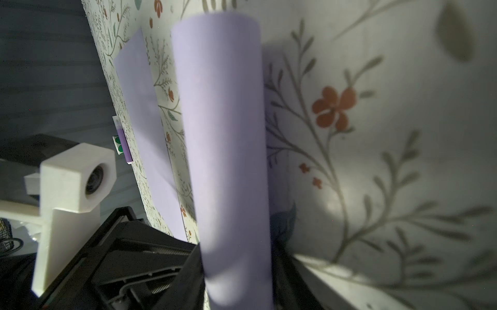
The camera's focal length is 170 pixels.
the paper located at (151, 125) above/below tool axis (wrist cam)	Up: 1.3 centimetres.
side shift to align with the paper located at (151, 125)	Left: 12.4 centimetres.
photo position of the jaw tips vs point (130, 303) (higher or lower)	Higher.
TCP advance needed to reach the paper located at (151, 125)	16.3 centimetres.
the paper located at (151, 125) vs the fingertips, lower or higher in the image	Higher.
